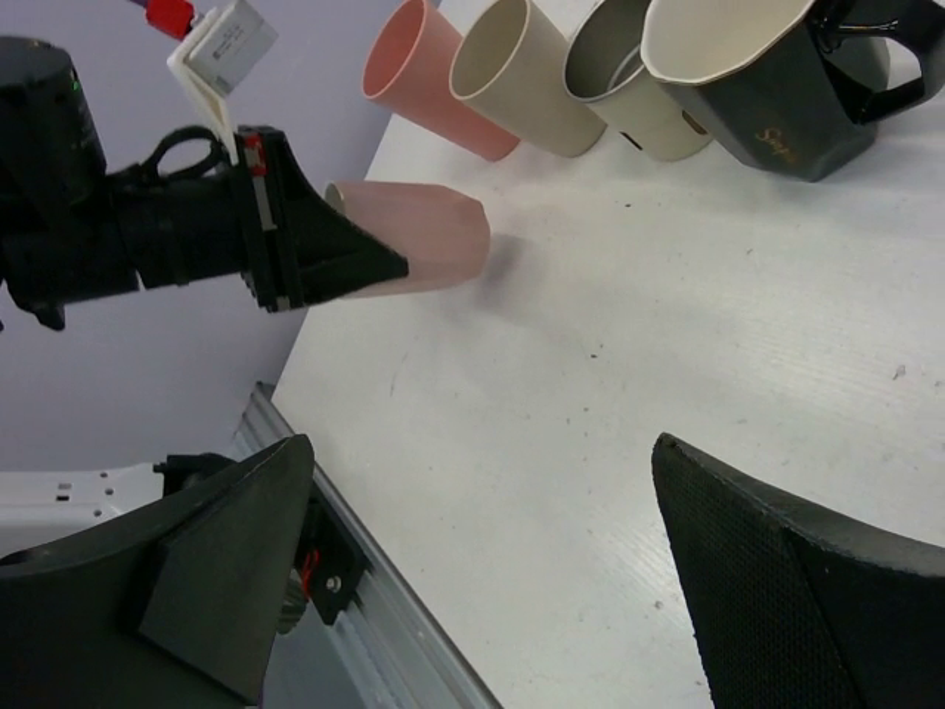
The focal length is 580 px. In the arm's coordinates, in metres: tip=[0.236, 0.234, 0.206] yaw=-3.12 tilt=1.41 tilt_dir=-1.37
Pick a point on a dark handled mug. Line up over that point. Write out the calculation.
Dark handled mug: at (783, 77)
Going straight down, the gripper lands at: (785, 528)
Gap right in the image ≈ 0.073 m
Gap up in the image ≈ 0.151 m
Image right, in the arm's axes = (cos(yaw), sin(yaw)) = (cos(-3.12), sin(-3.12)) = (-1.000, -0.022)
Image up, in the arm's axes = (-sin(yaw), cos(yaw)) = (0.022, -1.000)
Move = gap right × image right + gap up × image up = 0.073 × (-1.000, -0.022) + 0.151 × (0.022, -1.000) = (-0.070, -0.153) m
Target = tip + move = (0.236, 0.234) + (-0.070, -0.153) = (0.166, 0.081) m
Length of the move = √((-0.070)² + (-0.153)²) = 0.168 m
Lined up before the move (within 0.02 m)? 0.168 ≥ 0.02, so no
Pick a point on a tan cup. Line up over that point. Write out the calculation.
Tan cup: at (507, 67)
Going straight down, the gripper lands at: (785, 528)
Gap right in the image ≈ -0.063 m
Gap up in the image ≈ 0.276 m
Image right, in the arm's axes = (cos(yaw), sin(yaw)) = (cos(-3.12), sin(-3.12)) = (-1.000, -0.022)
Image up, in the arm's axes = (-sin(yaw), cos(yaw)) = (0.022, -1.000)
Move = gap right × image right + gap up × image up = -0.063 × (-1.000, -0.022) + 0.276 × (0.022, -1.000) = (0.069, -0.275) m
Target = tip + move = (0.236, 0.234) + (0.069, -0.275) = (0.305, -0.041) m
Length of the move = √(0.069² + (-0.275)²) = 0.284 m
Lined up before the move (within 0.02 m)? 0.284 ≥ 0.02, so no
